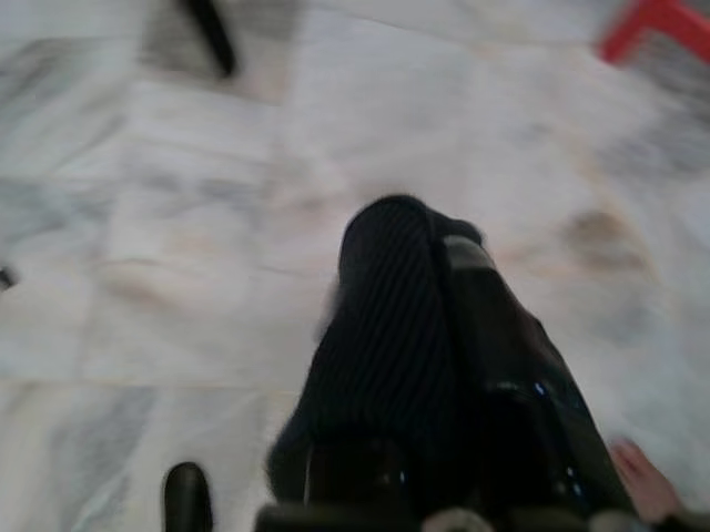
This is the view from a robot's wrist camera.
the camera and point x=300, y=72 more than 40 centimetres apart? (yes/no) yes
